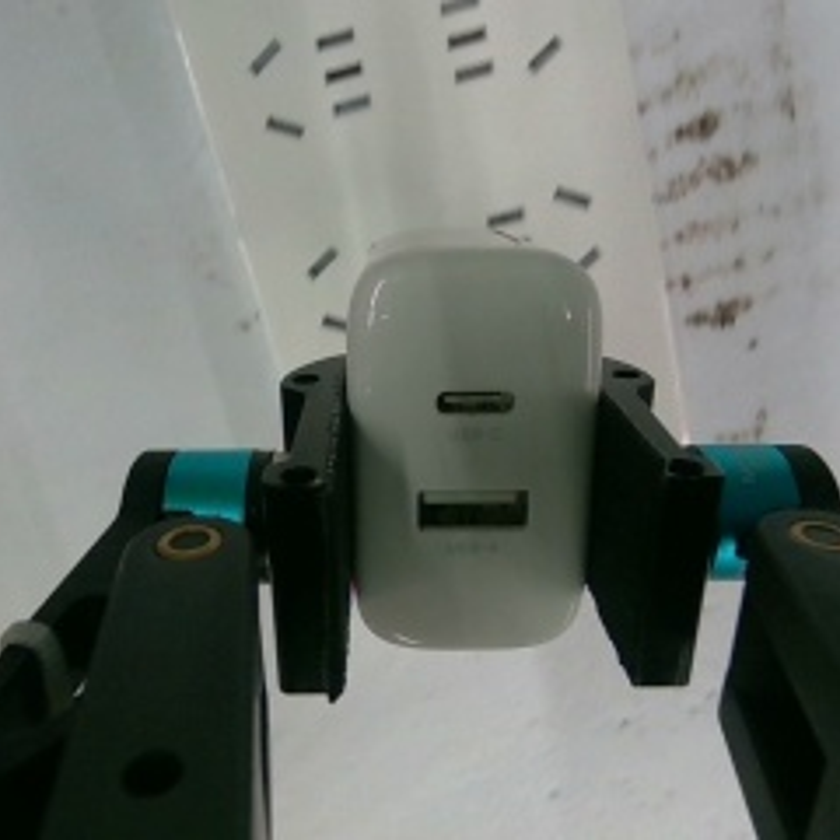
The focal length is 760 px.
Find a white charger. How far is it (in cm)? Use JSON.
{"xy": [477, 474], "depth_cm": 9.7}
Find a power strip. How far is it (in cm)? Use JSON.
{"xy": [414, 120], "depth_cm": 15.3}
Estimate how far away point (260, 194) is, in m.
0.159
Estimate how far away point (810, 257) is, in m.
0.187
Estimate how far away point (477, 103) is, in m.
0.152
